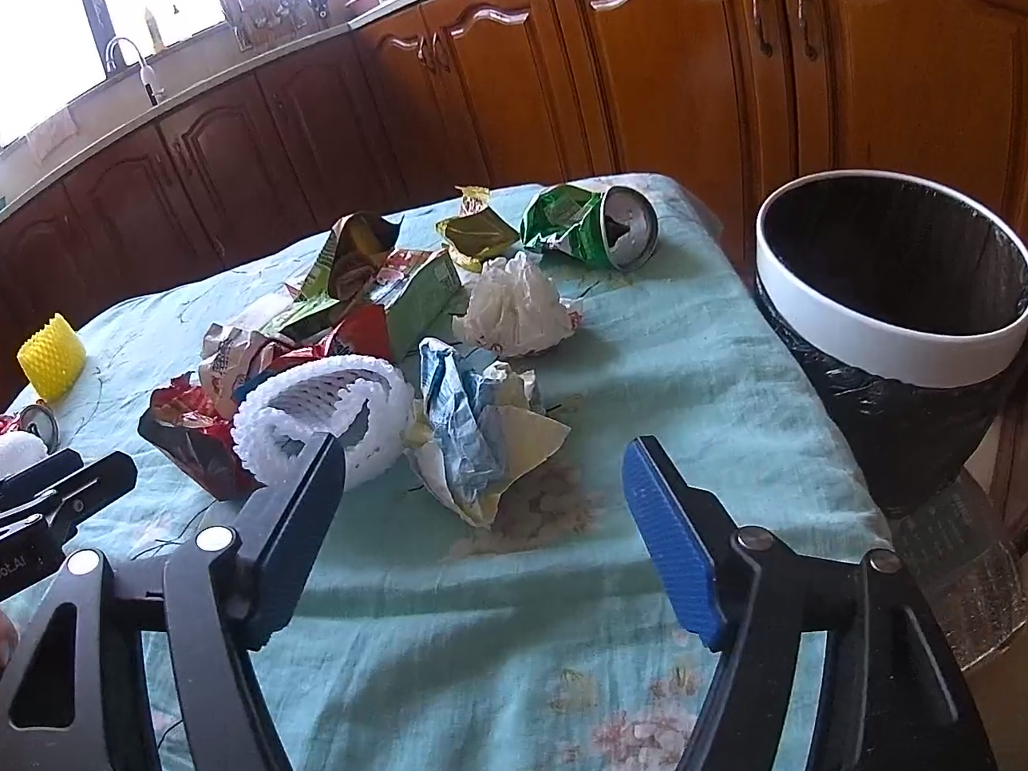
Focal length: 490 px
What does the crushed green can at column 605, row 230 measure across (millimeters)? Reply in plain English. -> 45 millimeters or so.
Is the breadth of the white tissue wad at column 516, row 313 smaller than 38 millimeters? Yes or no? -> no
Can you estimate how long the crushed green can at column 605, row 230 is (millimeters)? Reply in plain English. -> It's 93 millimeters long.
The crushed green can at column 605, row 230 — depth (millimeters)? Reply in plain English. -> Estimated at 290 millimeters.
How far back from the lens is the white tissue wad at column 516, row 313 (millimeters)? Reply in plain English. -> That's 247 millimeters.
